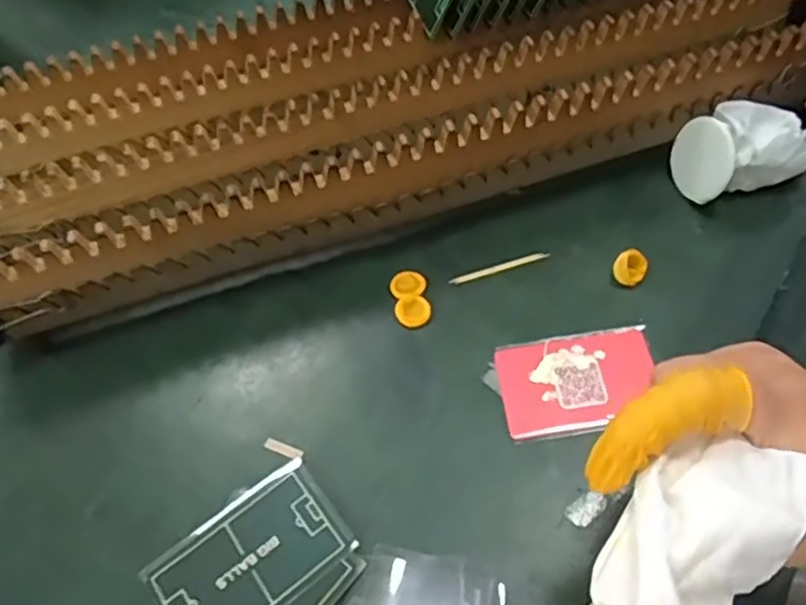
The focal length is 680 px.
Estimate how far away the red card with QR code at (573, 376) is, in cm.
37.3
